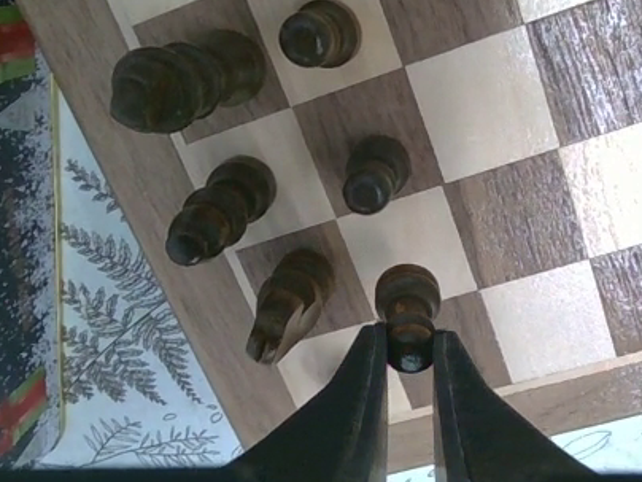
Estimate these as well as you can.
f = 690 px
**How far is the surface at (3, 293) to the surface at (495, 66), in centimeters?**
Approximately 14.7 cm.

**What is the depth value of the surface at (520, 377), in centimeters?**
It's about 18.5 cm away.

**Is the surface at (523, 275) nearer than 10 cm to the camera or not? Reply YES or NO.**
NO

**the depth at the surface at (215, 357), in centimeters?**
That's 20.4 cm.

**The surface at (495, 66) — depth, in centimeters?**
Roughly 15.8 cm.

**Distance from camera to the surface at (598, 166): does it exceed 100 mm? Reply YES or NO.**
YES

